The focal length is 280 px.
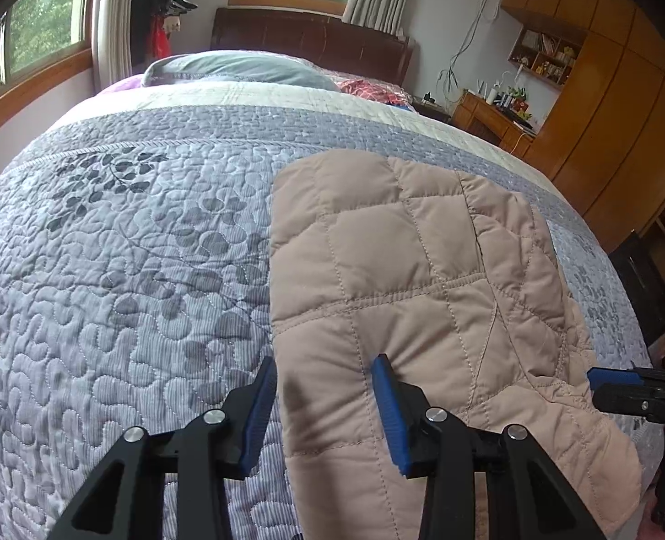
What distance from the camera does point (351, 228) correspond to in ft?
0.524

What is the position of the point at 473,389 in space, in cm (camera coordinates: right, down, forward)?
(6.8, 5.5, 11.3)

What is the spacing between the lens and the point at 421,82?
221.8 centimetres

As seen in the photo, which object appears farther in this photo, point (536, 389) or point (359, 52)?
point (359, 52)

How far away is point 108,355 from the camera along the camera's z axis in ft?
0.436

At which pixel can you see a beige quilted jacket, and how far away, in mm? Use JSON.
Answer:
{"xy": [417, 254], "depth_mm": 150}

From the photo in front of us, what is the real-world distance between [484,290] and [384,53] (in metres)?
2.676

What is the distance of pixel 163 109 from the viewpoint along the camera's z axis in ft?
1.171

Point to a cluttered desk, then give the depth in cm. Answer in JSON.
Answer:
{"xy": [495, 112], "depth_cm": 188.9}

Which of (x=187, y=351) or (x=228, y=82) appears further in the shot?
(x=228, y=82)

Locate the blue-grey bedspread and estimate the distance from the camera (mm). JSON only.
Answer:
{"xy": [120, 277], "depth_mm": 169}

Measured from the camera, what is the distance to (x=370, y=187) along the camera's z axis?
0.175m

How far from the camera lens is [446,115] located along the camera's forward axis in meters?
2.278

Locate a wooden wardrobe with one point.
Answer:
(623,94)

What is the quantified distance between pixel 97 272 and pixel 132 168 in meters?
0.153

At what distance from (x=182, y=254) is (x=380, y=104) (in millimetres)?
603

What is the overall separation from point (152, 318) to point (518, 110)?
332.2cm

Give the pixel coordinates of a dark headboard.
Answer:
(312,39)

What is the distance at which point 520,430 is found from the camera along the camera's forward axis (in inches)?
2.39

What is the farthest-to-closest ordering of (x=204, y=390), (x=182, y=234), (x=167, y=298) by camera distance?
1. (x=182, y=234)
2. (x=167, y=298)
3. (x=204, y=390)

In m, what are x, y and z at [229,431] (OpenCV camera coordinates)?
(-0.030, 0.047, 0.068)

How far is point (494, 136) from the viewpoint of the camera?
1983 millimetres

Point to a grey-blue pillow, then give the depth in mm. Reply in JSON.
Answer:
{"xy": [243, 68], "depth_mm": 696}
